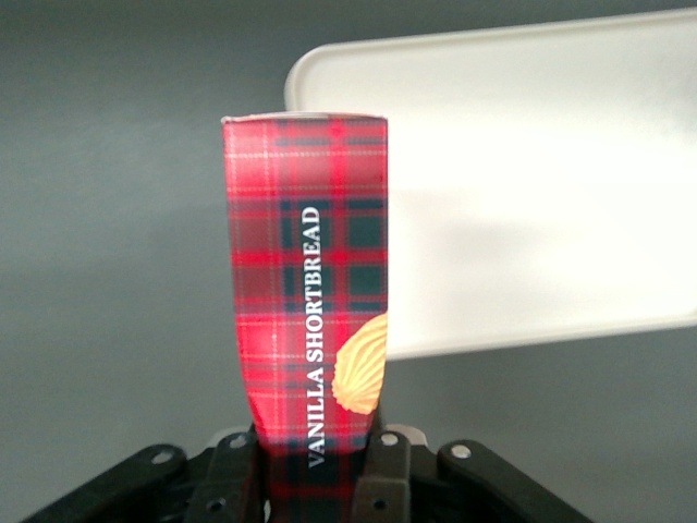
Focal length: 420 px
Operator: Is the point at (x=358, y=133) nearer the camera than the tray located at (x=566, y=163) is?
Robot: Yes.
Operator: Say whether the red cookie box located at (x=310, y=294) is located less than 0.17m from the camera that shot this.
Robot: Yes.
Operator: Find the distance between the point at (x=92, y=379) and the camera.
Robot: 394mm.
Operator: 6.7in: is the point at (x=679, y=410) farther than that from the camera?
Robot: Yes.
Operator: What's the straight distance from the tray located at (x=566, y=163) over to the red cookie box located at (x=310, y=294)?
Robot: 337mm.
